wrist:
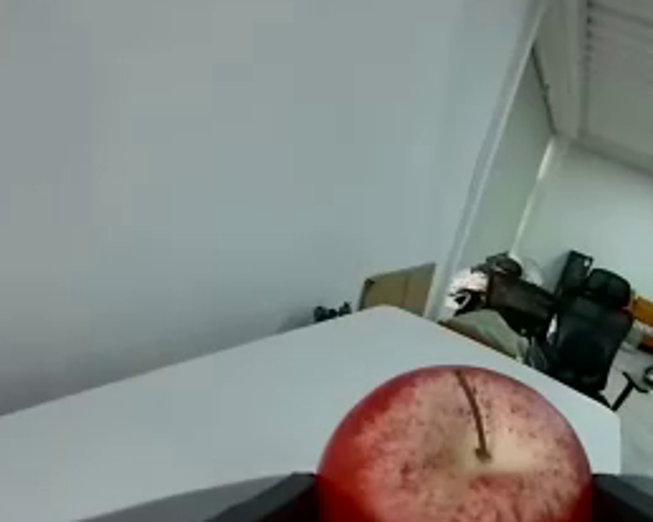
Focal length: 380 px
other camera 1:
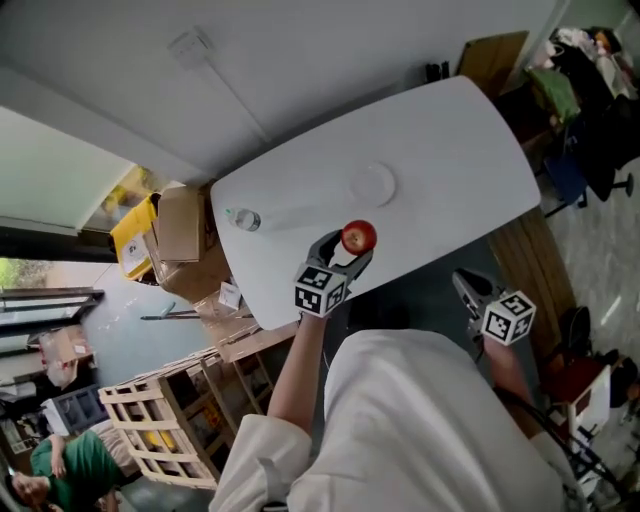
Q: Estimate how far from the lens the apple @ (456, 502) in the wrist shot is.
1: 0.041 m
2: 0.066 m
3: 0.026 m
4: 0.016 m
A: 2
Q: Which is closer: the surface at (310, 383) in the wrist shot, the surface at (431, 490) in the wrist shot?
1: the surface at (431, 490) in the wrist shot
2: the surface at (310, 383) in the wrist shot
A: 1
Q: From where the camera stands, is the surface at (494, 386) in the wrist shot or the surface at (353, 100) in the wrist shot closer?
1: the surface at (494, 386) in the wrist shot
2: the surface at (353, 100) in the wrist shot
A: 1
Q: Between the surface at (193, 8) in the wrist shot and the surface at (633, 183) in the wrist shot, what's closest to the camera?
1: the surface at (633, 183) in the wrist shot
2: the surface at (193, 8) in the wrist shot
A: 2
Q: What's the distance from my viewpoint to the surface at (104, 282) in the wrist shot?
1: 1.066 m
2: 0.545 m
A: 2
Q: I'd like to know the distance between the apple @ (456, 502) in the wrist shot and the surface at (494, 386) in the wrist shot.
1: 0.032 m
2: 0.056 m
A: 1
